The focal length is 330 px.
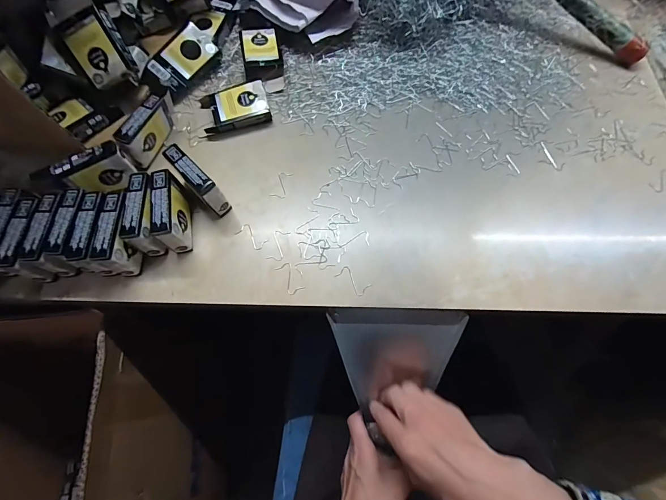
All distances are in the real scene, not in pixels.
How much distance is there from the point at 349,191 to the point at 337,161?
0.045 metres

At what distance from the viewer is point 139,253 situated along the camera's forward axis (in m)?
0.355

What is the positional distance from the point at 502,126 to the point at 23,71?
566 mm

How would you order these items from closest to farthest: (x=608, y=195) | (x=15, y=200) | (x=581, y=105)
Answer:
(x=15, y=200)
(x=608, y=195)
(x=581, y=105)

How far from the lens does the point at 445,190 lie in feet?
1.292

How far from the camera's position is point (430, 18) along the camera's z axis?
0.451 metres

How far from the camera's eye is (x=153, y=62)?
435 millimetres

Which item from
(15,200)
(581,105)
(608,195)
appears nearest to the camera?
(15,200)

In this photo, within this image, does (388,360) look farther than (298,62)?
No

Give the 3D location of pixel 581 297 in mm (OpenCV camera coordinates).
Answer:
(255, 48, 341)

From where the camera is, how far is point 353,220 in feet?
1.251

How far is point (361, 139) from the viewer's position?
1.389ft

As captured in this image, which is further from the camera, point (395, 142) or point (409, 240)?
point (395, 142)

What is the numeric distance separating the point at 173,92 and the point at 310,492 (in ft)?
1.851

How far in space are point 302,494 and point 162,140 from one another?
49.7 cm

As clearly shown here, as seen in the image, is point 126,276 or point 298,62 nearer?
point 126,276

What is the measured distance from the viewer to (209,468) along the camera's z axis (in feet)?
2.018

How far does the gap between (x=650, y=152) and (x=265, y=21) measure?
53.5cm

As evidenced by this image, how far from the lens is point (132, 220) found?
0.325 meters

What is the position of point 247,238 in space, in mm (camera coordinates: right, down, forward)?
(-97, -13, 375)

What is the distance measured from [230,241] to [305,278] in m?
0.096

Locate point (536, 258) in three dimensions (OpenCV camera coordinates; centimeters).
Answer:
(21.9, 0.9, 35.9)

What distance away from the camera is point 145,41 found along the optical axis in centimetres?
49.1
